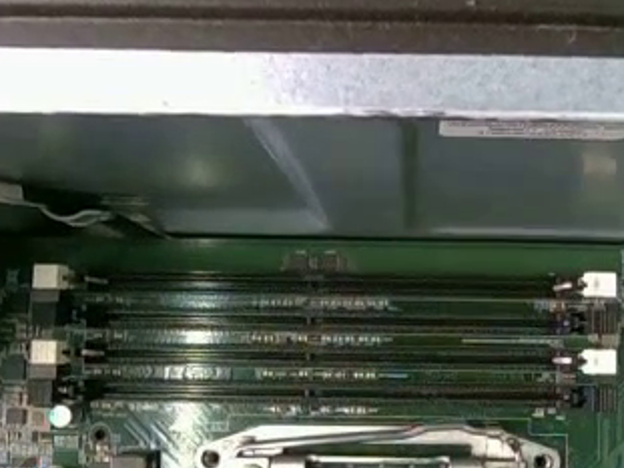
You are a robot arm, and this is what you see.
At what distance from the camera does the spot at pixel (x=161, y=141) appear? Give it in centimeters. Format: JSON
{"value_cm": 15.4}
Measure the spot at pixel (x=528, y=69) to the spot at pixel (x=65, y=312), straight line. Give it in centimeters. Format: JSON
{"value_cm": 17.5}
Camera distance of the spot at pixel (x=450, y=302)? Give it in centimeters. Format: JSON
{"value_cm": 22.5}
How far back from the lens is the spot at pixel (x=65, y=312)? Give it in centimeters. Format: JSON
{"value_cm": 22.6}
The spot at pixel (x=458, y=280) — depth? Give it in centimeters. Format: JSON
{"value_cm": 22.5}
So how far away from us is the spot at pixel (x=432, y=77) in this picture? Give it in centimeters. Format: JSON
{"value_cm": 8.2}
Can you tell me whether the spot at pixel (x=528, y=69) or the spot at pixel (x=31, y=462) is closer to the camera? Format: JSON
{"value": "spot at pixel (x=528, y=69)"}
